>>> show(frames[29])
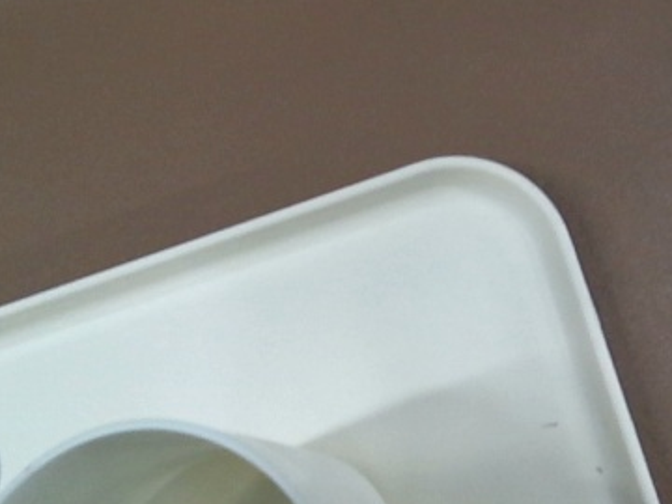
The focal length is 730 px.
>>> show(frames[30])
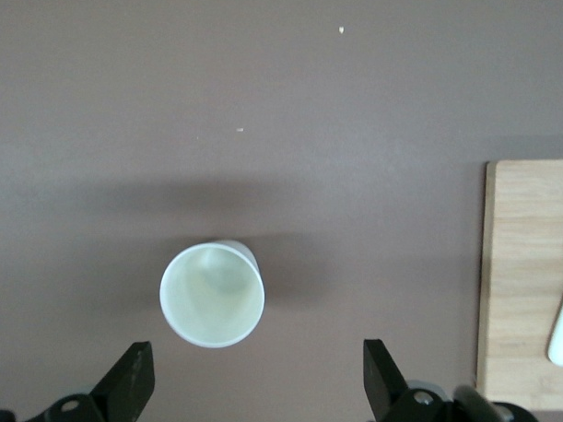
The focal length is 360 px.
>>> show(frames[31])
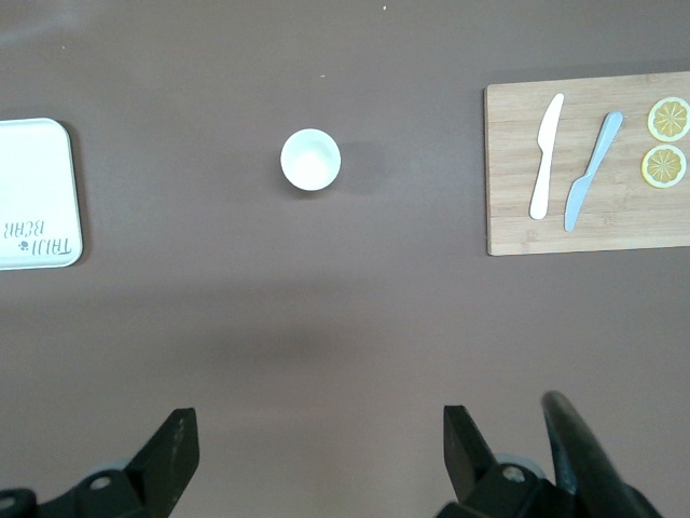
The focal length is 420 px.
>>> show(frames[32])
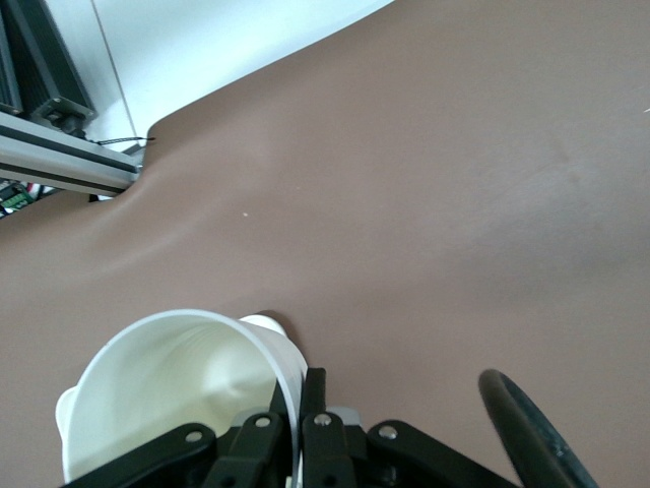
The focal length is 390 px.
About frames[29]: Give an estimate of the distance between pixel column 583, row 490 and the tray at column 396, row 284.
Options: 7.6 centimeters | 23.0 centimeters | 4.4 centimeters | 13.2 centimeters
7.6 centimeters
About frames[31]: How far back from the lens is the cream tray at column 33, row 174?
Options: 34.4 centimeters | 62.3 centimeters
62.3 centimeters
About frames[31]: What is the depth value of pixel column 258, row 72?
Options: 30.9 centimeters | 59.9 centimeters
59.9 centimeters
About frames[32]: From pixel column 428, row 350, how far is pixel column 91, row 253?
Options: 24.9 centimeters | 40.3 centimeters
40.3 centimeters
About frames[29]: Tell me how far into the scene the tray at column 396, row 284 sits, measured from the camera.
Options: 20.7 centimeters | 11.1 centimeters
20.7 centimeters
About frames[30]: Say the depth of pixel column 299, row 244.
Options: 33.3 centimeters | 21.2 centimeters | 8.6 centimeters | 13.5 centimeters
33.3 centimeters
